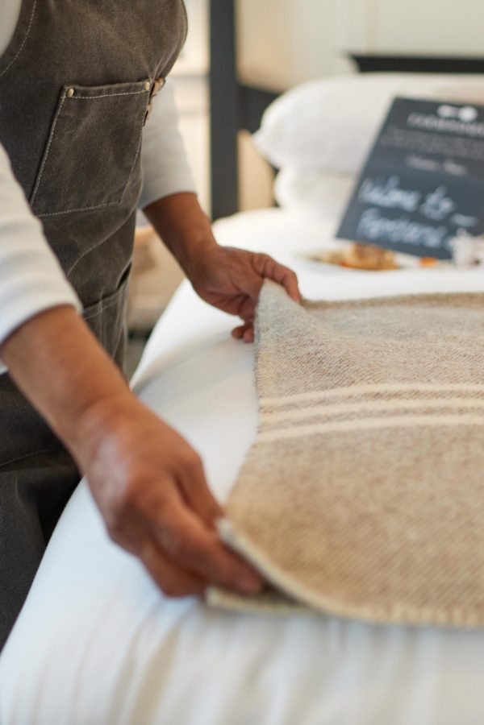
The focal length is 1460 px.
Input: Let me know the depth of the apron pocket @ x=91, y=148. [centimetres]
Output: Around 165.2 centimetres
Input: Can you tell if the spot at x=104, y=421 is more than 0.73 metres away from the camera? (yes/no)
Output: Yes
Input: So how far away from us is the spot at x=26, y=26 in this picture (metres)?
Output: Around 1.512 metres
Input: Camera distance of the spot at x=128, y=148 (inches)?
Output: Around 67.4 inches
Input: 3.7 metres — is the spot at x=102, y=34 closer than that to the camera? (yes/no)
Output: Yes
